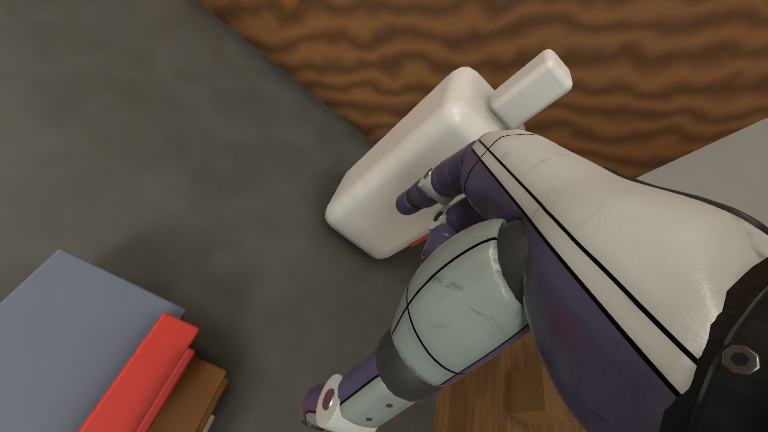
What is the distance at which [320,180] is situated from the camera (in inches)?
17.60

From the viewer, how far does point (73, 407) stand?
183mm

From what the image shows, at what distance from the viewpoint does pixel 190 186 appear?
1.115 feet

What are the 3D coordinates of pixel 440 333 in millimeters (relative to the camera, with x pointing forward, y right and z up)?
(86, 14, -29)

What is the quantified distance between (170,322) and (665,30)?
51.3 centimetres

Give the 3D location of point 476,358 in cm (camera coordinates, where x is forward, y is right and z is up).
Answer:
(8.7, 2.3, -3.5)

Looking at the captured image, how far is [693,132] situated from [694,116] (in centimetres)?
2.3

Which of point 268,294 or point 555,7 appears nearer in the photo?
point 268,294

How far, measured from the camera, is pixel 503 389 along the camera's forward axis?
5.104 ft

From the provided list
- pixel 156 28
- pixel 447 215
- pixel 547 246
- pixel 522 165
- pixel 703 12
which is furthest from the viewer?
pixel 156 28

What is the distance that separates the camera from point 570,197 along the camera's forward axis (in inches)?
2.84

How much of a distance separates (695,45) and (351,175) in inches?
15.23

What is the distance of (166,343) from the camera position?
0.680 feet

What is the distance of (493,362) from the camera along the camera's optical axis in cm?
159.3

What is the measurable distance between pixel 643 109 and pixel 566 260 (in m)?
0.47

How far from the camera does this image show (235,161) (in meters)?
0.38

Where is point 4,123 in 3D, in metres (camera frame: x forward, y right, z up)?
(0.271, -0.293, 0.071)

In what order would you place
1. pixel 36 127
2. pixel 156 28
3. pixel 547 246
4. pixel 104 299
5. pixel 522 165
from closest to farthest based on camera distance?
1. pixel 547 246
2. pixel 522 165
3. pixel 104 299
4. pixel 36 127
5. pixel 156 28

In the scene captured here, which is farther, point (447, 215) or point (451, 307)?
point (447, 215)

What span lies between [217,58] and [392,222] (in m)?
0.30

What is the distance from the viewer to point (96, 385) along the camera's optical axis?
191mm

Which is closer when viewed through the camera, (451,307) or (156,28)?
(451,307)

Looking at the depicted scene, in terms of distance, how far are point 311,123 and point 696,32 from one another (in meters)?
0.44
